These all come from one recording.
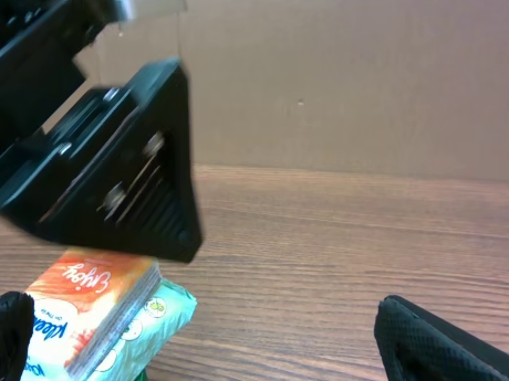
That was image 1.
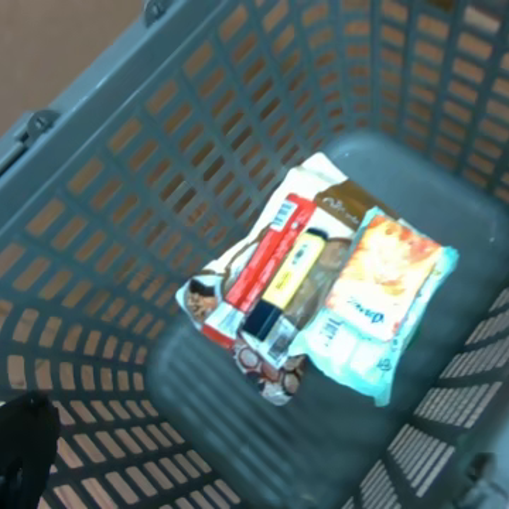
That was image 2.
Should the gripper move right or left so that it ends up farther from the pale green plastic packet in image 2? left
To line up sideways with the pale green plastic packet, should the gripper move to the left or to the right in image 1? left
